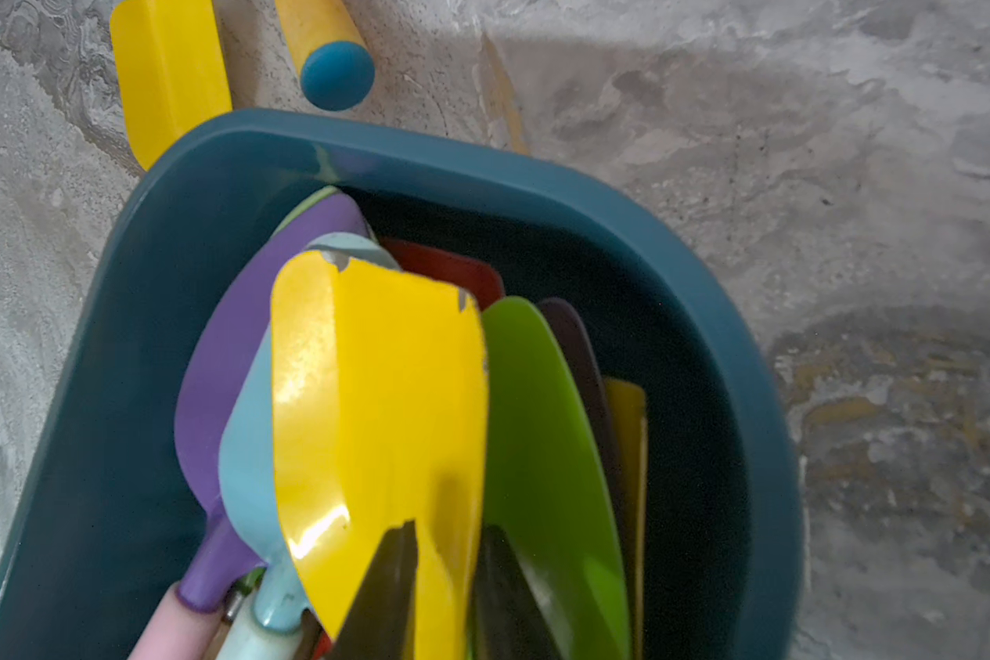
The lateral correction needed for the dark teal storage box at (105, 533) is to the left.
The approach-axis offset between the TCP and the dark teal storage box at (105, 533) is 4.3 centimetres.
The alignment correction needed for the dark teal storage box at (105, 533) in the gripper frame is 10.3 centimetres to the left and 5.2 centimetres down.
